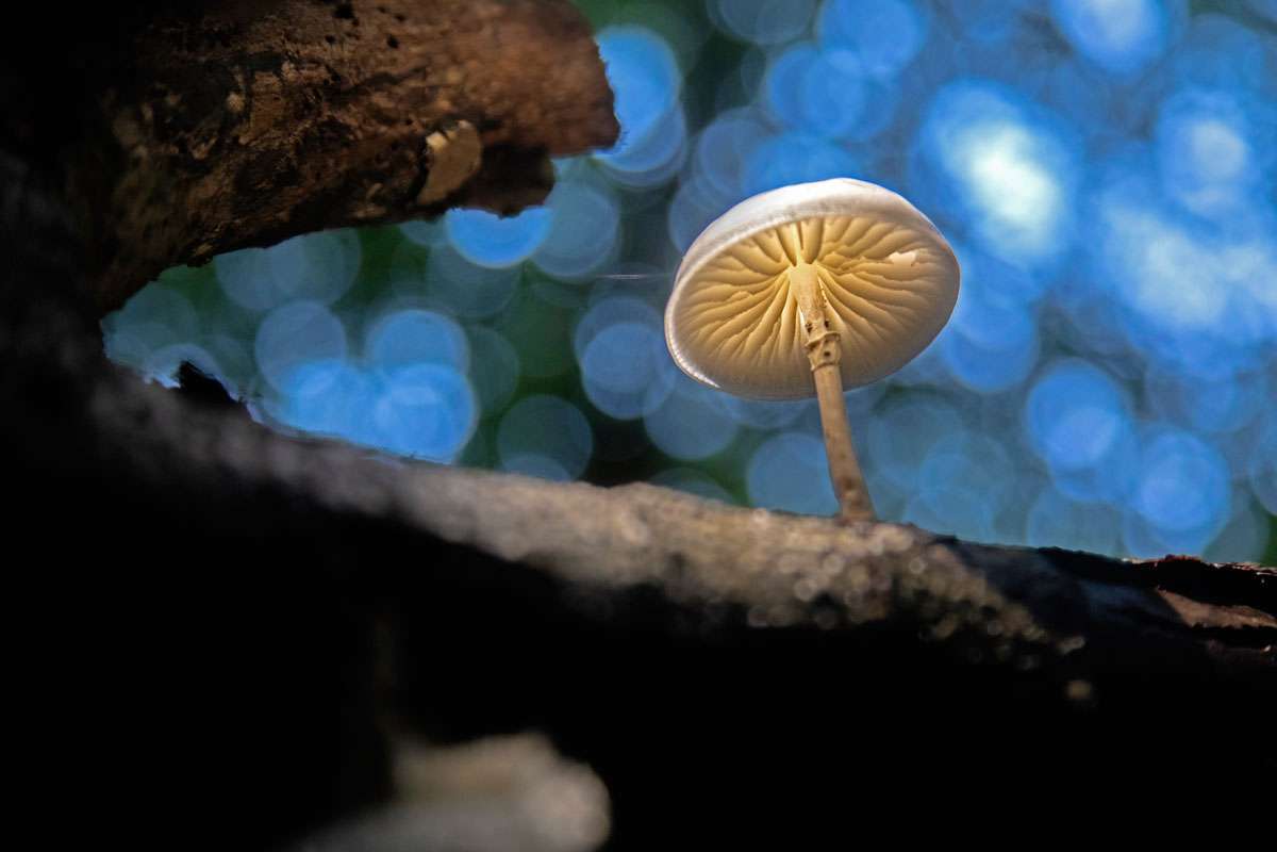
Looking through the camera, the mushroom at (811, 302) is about 7.3 in away.
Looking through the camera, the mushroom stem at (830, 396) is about 6.8 in away.
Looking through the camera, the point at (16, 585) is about 3.5 in away.
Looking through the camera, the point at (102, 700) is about 3.6 in away.
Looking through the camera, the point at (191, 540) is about 3.6 in away.
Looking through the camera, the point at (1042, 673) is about 4.4 in away.
